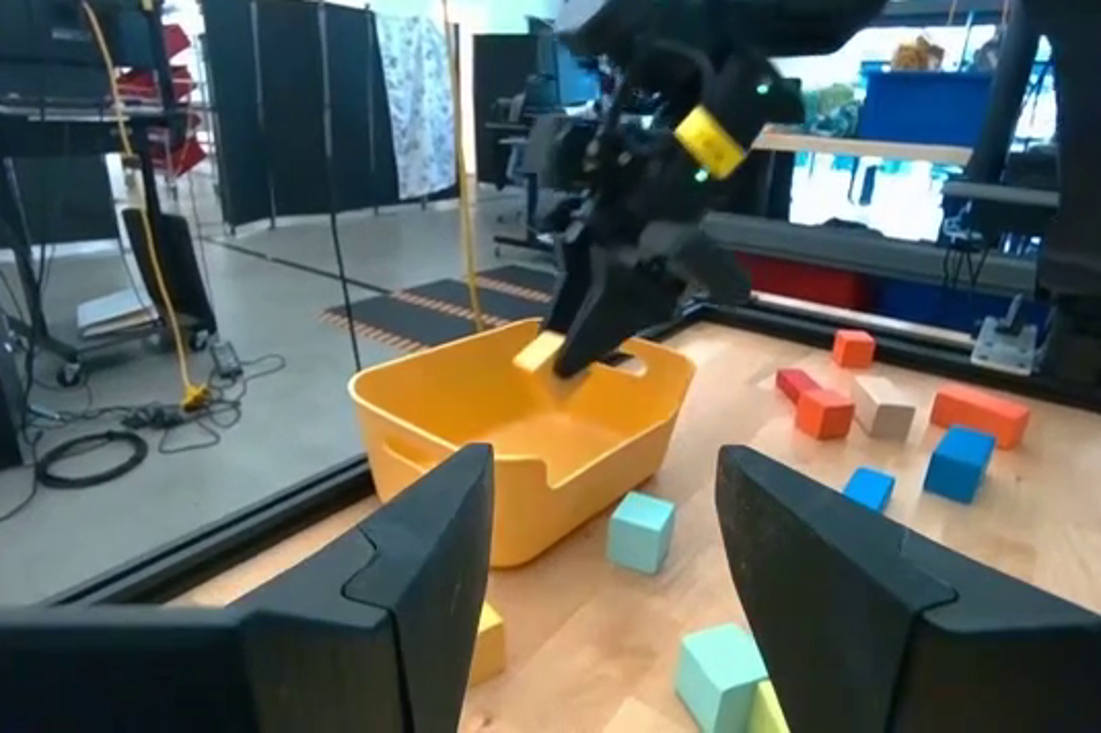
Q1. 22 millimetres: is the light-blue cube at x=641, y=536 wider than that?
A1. Yep.

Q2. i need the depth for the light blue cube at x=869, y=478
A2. 442 millimetres.

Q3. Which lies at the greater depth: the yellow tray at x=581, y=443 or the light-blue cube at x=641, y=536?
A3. The yellow tray.

